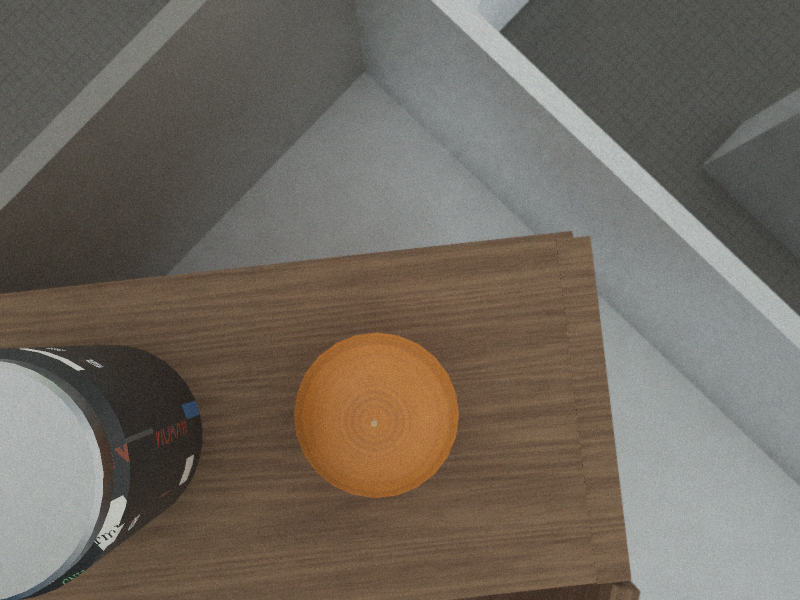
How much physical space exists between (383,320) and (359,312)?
0.041ft

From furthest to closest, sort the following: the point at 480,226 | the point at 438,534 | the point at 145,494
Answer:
the point at 480,226 > the point at 438,534 > the point at 145,494

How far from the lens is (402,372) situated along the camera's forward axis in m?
0.38

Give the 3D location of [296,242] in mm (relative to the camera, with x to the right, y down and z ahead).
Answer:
(-140, -78, 1218)

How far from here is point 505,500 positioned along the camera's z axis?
1.456 ft

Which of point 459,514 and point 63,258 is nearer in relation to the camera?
point 459,514

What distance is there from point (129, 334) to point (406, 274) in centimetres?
14.1

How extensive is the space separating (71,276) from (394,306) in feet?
1.90

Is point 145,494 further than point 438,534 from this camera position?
No

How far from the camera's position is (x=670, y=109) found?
7.067 ft

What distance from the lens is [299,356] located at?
1.465ft

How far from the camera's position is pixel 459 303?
1.469ft

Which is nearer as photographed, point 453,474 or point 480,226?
point 453,474

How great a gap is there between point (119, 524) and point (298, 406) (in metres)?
0.10

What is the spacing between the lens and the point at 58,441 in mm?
302

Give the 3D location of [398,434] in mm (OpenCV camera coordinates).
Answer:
(-1, 57, 378)

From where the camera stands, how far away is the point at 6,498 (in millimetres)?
301

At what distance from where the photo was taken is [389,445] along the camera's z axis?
1.239 ft

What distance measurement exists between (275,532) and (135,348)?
0.11 meters

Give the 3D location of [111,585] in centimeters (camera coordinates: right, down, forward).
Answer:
(-14.2, 14.1, 44.2)

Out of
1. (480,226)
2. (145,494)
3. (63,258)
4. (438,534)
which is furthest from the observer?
(480,226)

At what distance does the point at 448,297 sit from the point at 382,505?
4.25 inches

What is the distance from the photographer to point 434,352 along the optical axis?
44.7 cm
